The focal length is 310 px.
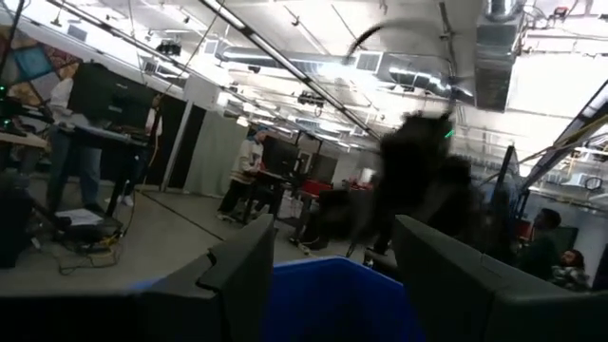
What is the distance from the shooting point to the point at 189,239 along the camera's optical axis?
3.779 metres

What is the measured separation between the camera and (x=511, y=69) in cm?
295.6

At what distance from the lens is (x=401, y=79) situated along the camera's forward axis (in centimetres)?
399.8

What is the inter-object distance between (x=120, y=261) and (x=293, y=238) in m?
2.904

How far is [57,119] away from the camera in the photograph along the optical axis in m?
2.644

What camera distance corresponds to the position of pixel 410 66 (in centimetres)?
388.5

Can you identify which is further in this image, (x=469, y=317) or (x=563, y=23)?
(x=563, y=23)

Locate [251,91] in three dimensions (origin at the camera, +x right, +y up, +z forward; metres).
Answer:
(-1.088, 1.612, 6.021)

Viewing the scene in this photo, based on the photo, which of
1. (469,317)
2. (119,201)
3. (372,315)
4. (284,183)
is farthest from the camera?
(284,183)

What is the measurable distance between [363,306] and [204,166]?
5.739 m

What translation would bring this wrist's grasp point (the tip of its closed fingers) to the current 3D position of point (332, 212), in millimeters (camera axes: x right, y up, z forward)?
(16, -20, 202)

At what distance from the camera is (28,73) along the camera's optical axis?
4025 mm

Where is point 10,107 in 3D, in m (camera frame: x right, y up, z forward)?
(-2.349, 0.525, 2.417)

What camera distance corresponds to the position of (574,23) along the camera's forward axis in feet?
8.026

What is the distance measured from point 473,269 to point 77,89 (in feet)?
11.283

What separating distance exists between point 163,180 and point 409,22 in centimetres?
477.0

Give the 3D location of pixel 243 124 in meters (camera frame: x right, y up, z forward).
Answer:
(-1.262, 0.980, 6.153)

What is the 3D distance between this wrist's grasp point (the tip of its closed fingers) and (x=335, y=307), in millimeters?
706

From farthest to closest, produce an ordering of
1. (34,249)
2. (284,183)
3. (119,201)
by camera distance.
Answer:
1. (284,183)
2. (119,201)
3. (34,249)

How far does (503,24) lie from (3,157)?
4.043 m

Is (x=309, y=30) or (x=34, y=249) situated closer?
(x=34, y=249)

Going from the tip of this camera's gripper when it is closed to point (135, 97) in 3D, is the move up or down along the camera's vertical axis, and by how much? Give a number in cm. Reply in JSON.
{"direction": "up", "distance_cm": 79.8}

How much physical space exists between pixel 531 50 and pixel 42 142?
13.781 feet

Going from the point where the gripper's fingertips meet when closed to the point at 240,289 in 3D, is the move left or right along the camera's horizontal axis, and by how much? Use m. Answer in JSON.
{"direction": "left", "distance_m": 0.025}

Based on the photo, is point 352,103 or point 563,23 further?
point 352,103

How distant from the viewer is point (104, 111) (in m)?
2.887

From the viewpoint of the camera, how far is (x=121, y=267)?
2578mm
